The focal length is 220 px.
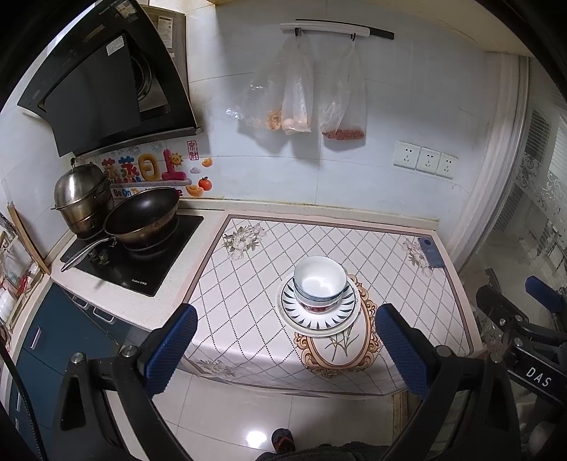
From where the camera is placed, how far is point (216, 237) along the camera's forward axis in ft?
2.484

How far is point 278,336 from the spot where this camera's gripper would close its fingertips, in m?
0.402

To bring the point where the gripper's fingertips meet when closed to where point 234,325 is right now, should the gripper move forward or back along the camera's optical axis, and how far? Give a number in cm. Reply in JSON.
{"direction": "forward", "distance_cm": 37.0}

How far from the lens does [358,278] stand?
2.025 ft

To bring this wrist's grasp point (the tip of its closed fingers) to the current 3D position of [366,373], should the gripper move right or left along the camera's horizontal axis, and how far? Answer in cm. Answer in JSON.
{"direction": "right", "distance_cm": 20.5}

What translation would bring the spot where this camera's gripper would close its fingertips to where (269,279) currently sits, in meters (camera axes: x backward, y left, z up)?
(-0.487, 0.045, -0.075)

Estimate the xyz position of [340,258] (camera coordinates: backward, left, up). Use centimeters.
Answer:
(-68.0, -17.8, -5.6)

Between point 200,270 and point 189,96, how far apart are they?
606 mm

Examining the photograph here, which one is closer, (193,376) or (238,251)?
(238,251)

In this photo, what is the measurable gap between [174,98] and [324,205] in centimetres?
66.8

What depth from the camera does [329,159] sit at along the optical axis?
0.705 m

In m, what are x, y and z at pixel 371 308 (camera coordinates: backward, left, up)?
(-0.536, -0.233, -0.183)

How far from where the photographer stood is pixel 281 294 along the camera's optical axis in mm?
526

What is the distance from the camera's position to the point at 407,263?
0.658m

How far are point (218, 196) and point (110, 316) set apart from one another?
0.647 m

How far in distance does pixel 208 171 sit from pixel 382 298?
76.7 cm

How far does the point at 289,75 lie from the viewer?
47.1cm

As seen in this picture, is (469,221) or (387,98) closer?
(387,98)

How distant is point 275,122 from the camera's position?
1.884 ft

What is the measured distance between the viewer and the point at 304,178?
2.522 feet

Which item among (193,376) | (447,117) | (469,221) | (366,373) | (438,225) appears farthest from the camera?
(193,376)

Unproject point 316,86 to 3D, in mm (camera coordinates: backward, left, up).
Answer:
(-518, -94, 457)

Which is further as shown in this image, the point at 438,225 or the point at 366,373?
the point at 438,225

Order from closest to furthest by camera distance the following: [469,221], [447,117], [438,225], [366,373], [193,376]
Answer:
[366,373]
[447,117]
[469,221]
[438,225]
[193,376]

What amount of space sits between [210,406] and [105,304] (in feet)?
2.743

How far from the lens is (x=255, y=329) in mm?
495

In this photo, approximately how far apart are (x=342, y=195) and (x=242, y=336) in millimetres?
602
